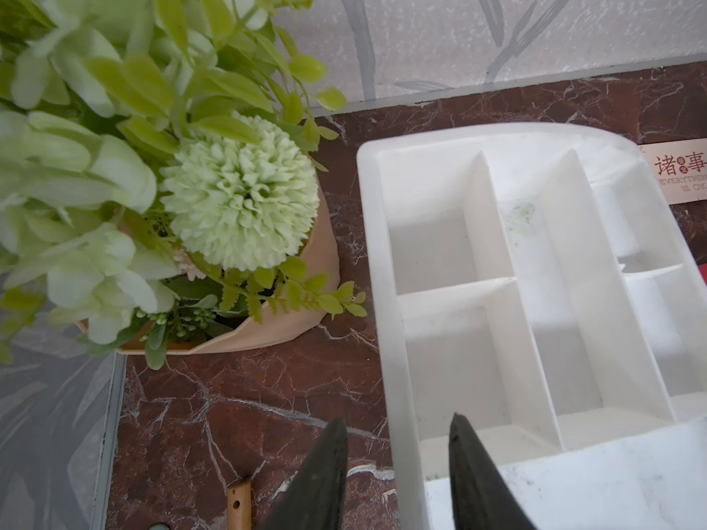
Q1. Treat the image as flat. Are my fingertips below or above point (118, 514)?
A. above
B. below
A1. A.

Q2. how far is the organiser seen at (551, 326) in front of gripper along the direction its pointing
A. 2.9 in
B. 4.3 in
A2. A.

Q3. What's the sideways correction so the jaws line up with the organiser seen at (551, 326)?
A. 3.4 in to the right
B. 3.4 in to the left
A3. A.

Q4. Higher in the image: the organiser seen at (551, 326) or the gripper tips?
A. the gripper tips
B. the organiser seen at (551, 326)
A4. B.

